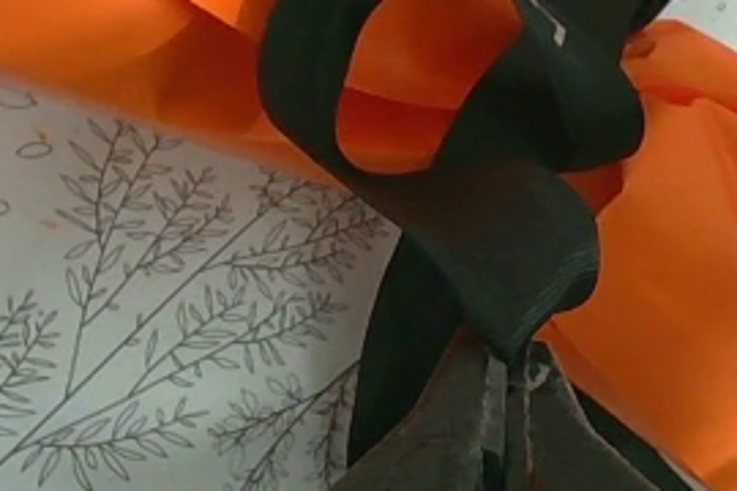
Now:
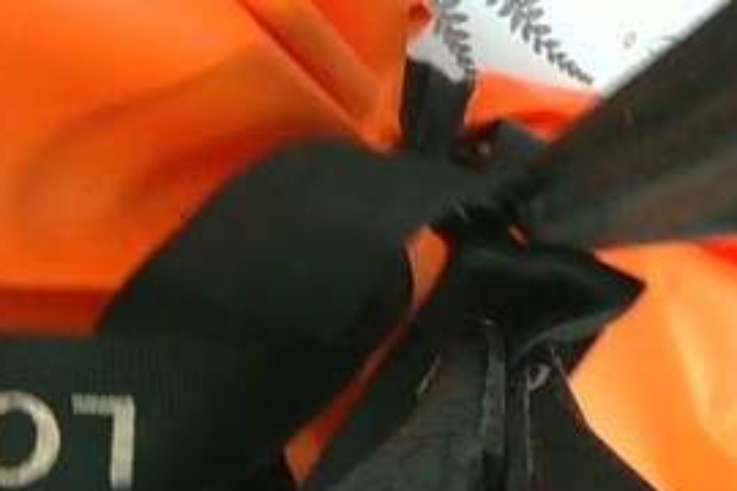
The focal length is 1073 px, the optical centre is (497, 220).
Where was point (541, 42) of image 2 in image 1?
hidden
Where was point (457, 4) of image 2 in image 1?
hidden
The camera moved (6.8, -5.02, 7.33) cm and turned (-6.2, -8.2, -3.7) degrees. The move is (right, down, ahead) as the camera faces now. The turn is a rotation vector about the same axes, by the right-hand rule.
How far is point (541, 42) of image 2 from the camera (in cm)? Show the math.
Same point in image 1: hidden, so can't triangulate
Estimated depth ≈ 24.6 cm
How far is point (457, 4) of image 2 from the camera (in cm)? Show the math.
Same point in image 1: hidden, so can't triangulate
Estimated depth ≈ 23.6 cm
